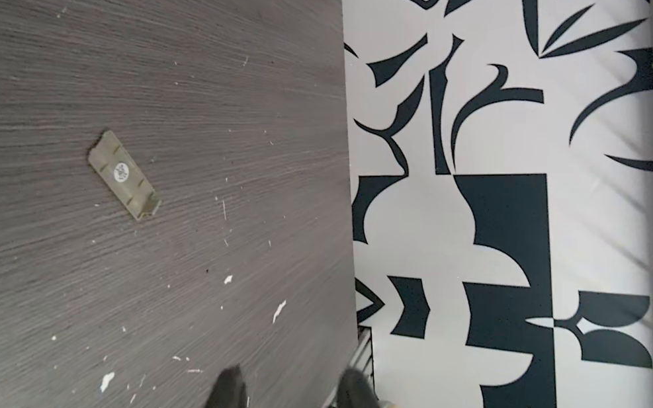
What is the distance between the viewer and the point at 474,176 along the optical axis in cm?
74.1

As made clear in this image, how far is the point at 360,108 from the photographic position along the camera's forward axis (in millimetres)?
784

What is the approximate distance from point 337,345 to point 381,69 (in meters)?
0.425

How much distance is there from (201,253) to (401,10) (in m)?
0.561

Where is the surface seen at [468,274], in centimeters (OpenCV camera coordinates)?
(22.8, 10.1, 76.8)

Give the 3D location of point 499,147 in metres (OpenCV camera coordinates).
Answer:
(0.269, -0.088, 0.722)

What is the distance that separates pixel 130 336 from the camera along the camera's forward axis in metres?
0.286

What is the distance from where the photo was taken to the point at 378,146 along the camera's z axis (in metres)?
0.784

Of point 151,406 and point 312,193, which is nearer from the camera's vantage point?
point 151,406

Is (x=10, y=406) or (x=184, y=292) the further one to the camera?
(x=184, y=292)

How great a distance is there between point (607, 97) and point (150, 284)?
2.184 feet

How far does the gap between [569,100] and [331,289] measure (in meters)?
0.437

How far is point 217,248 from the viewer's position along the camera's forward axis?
1.241 ft

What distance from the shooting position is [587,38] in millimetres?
661

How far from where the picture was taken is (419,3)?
2.381 feet

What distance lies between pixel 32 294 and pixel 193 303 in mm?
139

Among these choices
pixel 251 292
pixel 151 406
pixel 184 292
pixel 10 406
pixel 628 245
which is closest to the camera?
pixel 10 406

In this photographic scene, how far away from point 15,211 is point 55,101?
58 mm

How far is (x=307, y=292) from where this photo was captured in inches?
22.50

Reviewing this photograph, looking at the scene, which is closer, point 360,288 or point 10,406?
point 10,406

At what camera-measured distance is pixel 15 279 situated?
0.690ft

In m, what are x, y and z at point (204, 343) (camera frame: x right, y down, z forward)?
(-0.099, 0.102, 0.364)

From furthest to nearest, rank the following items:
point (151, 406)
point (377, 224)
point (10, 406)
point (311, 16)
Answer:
point (377, 224) → point (311, 16) → point (151, 406) → point (10, 406)
